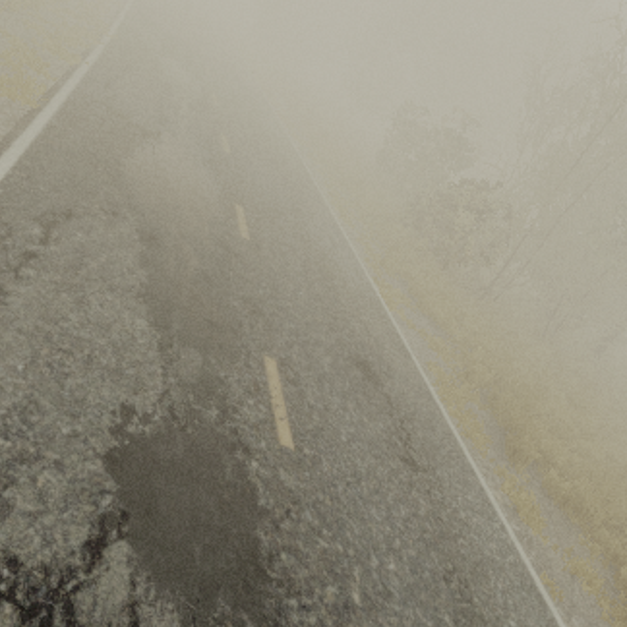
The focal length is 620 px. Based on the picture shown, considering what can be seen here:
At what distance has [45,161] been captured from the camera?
8.41 meters

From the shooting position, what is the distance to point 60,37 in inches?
577

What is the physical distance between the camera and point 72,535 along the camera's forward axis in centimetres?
425

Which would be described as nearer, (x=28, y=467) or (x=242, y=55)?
(x=28, y=467)

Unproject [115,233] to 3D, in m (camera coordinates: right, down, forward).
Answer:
(-2.50, -1.06, 7.88)

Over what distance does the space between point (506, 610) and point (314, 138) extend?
2273 cm

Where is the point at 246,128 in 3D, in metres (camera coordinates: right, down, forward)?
(-2.07, -5.82, 18.73)

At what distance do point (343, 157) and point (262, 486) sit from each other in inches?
917

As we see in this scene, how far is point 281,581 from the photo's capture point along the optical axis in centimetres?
499

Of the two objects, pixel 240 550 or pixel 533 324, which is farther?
pixel 533 324

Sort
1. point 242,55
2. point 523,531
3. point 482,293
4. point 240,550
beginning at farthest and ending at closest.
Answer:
point 242,55 > point 482,293 > point 523,531 > point 240,550

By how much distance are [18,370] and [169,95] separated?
12.6 metres

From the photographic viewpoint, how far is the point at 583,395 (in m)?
16.3

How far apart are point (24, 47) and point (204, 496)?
440 inches

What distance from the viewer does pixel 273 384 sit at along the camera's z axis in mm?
7231

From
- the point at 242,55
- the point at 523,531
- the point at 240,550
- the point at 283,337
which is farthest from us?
the point at 242,55

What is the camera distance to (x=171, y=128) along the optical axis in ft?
43.9

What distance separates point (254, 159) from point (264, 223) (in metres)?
4.64

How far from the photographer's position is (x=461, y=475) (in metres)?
8.63

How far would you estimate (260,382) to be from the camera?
7089 mm

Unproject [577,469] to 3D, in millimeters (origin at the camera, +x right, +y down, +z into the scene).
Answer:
(4802, 2735, 11555)

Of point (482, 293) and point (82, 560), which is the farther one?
point (482, 293)

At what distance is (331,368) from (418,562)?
9.47 ft
